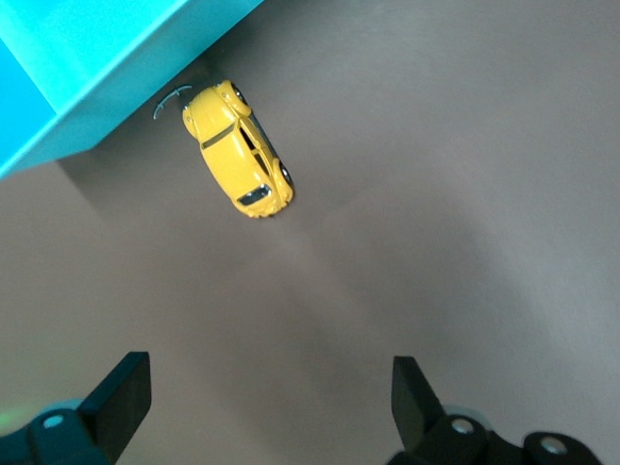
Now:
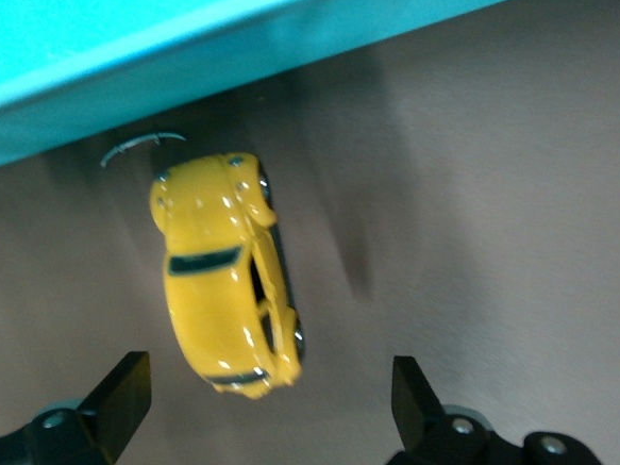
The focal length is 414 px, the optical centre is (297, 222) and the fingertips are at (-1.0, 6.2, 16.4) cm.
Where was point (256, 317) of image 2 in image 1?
[252, 156]
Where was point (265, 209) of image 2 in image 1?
[243, 106]
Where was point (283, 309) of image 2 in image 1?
[268, 154]
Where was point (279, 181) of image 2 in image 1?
[248, 92]
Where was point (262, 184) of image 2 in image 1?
[237, 93]
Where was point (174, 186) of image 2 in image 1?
[193, 108]
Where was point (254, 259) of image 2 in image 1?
[242, 128]
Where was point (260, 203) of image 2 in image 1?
[239, 103]
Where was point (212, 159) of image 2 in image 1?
[207, 88]
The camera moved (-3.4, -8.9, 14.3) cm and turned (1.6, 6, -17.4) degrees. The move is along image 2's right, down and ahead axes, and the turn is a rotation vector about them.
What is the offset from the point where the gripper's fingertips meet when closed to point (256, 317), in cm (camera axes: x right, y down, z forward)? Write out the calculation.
Match in image 1: (252, 156)
Lens distortion: small
With the camera's turn undone = (252, 156) rotated by (-1.6, -6, 17.4) degrees = (229, 150)
Parallax in y = 150 - 317 = -167 px
Pixels from centre = 150 - 222 = -72 px
Depth = (focal length * move down - pixels from centre * move ahead) / parallax = (414 * (-8.9) - (-72) * 14.3) / (-167) = (-3684.6 - (-1029.6)) / (-167) = -2655 / (-167) = 15.9 cm
Right of the camera = (x - centre x) * depth / focal length = (256 - 297) * 15.9 / 414 = -1.6 cm
Down from the camera = (y - centre y) * depth / focal length = (317 - 222) * 15.9 / 414 = 3.6 cm
From the fingertips = (right, down, depth) - fingertips = (-1.6, 3.6, 15.9) - (-1.0, 6.2, 16.4) = (-0.6, -2.6, -0.5) cm
Between the fingers? no
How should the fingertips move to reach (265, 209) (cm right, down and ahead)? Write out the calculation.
Match in image 1: (243, 106)
Lens distortion: small
With the camera's turn undone = (243, 106) rotated by (-1.6, -6, 17.4) degrees = (235, 99)
Parallax in y = 99 - 209 = -110 px
Pixels from centre = 99 - 222 = -123 px
Depth = (focal length * move down - pixels from centre * move ahead) / parallax = (414 * (-8.9) - (-123) * 14.3) / (-110) = (-3684.6 - (-1758.9)) / (-110) = -1925.7 / (-110) = 17.5 cm
Right of the camera = (x - centre x) * depth / focal length = (265 - 297) * 17.5 / 414 = -1.4 cm
Down from the camera = (y - centre y) * depth / focal length = (209 - 222) * 17.5 / 414 = -0.5 cm
From the fingertips = (right, down, depth) - fingertips = (-1.4, -0.5, 17.5) - (-1.0, 6.2, 16.4) = (-0.4, -6.7, 1.1) cm
Between the fingers? no
